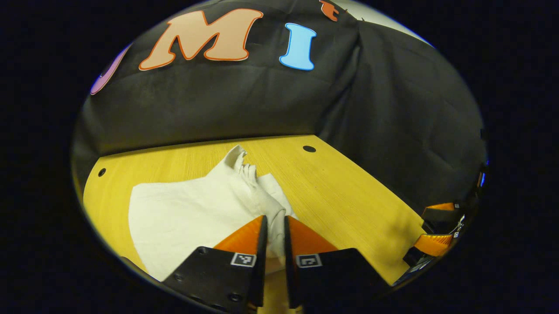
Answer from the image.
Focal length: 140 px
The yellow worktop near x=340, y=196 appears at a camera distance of 12.9 inches.
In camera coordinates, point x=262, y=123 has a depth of 19.8 inches.
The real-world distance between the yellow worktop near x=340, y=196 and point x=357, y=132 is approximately 19.5 inches.
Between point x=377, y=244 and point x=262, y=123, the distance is 21.9 inches.
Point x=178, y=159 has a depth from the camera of 13.4 inches.
